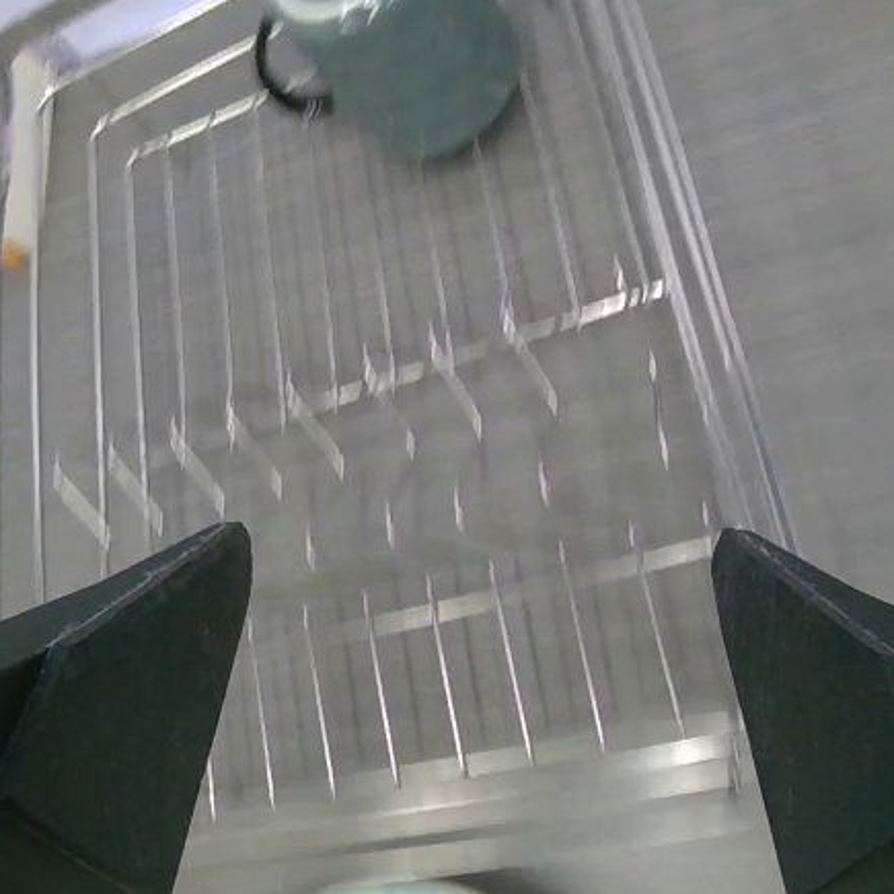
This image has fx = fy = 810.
Are my fingertips within 12 cm of the dish rack located at (455, 381)?
No
Is the dark grey mug located at (414, 48) on the gripper's line, within 4.7 cm?
Yes
Along the line the hand is pointing, how far ahead of the fingertips does the dark grey mug located at (414, 48) lie? Answer in a sentence.
In the pointing direction, the distance still to close between the jaws and the dark grey mug located at (414, 48) is 25.7 cm.
